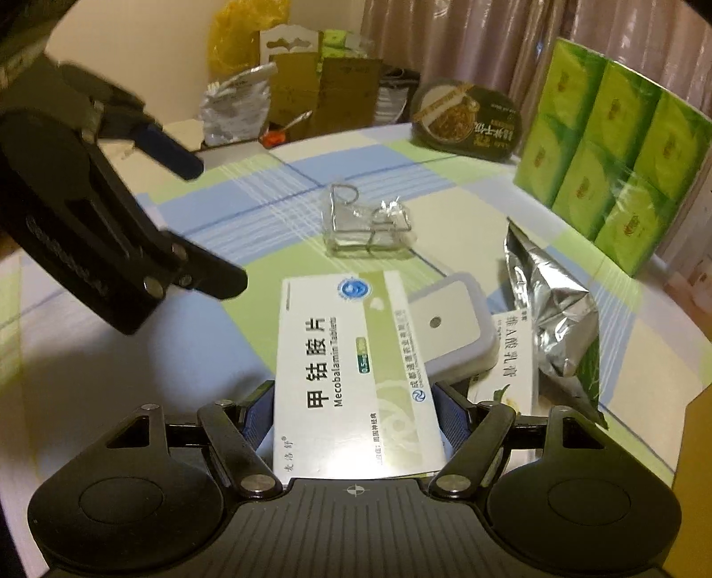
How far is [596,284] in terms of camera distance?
305 millimetres

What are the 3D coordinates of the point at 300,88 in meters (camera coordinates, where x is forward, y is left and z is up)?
(0.930, 0.183, 0.735)

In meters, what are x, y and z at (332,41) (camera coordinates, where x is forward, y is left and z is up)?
(1.023, 0.093, 1.079)

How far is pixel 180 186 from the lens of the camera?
31.9cm

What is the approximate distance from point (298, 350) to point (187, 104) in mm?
1572

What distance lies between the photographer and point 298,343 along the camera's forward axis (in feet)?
0.475

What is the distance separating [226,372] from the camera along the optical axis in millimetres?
181

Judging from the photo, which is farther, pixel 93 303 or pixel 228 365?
pixel 228 365

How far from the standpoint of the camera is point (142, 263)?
0.089 meters

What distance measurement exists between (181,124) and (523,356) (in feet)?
5.015

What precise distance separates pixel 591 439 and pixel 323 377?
102 millimetres

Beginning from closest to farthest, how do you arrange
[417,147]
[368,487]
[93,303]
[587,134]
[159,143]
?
1. [368,487]
2. [93,303]
3. [159,143]
4. [587,134]
5. [417,147]

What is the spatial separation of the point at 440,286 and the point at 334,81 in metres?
1.053

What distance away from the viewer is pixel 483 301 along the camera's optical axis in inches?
6.86

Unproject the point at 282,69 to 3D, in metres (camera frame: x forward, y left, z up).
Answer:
(0.913, 0.251, 0.823)

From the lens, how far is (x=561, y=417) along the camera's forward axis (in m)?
0.075

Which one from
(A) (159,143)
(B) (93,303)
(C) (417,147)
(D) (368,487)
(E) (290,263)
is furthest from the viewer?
(C) (417,147)

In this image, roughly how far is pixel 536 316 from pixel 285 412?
7.74 inches

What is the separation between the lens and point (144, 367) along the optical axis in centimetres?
17.2

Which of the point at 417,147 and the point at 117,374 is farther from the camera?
the point at 417,147

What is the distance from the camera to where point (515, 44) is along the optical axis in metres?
0.908

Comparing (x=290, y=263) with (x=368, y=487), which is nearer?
(x=368, y=487)

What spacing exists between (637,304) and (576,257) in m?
0.102
